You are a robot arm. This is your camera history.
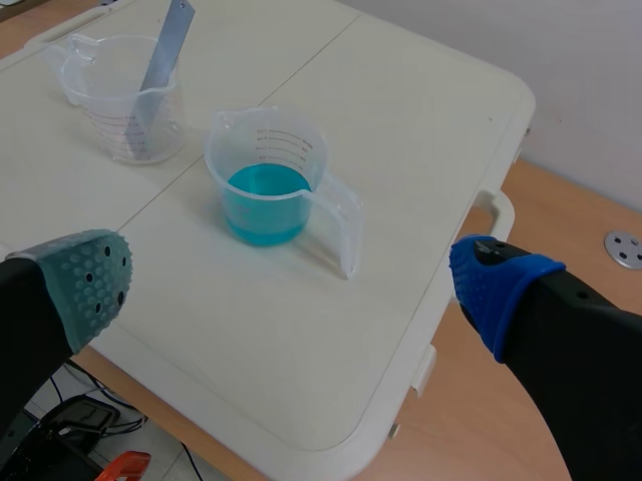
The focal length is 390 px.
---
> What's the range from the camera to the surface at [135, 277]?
32.2cm
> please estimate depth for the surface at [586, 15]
55.7cm
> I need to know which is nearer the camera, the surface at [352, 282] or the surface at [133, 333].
the surface at [133, 333]
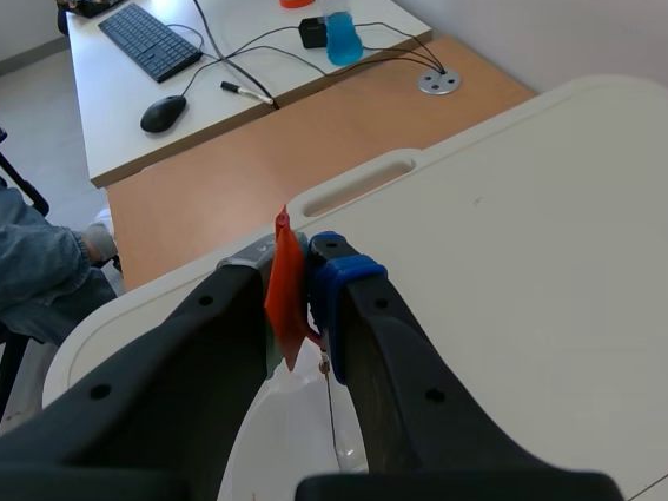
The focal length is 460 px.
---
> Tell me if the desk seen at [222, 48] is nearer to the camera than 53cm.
nope
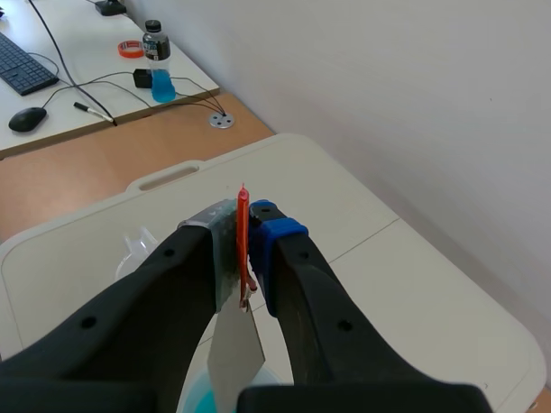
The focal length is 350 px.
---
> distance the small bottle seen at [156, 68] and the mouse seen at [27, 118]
35.7cm
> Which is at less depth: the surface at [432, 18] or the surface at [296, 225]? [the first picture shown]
the surface at [296, 225]
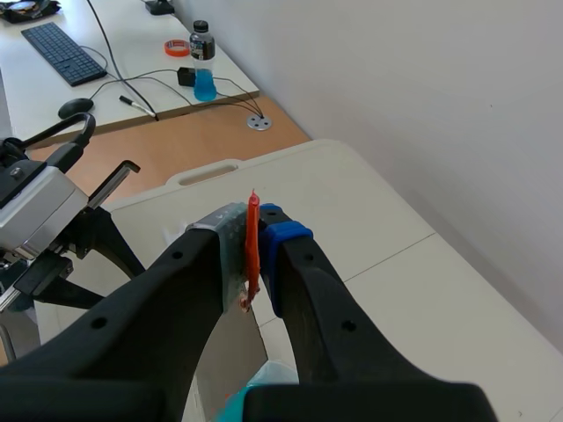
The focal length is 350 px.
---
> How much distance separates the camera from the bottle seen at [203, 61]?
96.3cm
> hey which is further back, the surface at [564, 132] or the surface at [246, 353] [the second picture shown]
the surface at [564, 132]
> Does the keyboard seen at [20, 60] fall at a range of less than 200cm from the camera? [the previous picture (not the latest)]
yep
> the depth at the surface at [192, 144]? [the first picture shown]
40.8cm
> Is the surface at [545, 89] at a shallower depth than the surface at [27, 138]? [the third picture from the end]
yep
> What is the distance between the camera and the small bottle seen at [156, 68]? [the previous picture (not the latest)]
100.2cm
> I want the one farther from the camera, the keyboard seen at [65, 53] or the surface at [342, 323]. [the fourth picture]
the keyboard seen at [65, 53]
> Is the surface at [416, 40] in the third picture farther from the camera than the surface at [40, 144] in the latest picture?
nope
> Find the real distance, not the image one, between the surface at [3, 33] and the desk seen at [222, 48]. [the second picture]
226.6cm
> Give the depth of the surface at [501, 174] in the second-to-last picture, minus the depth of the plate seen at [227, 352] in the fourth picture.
15.1cm
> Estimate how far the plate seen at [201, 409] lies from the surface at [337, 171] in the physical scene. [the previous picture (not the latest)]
42.4cm
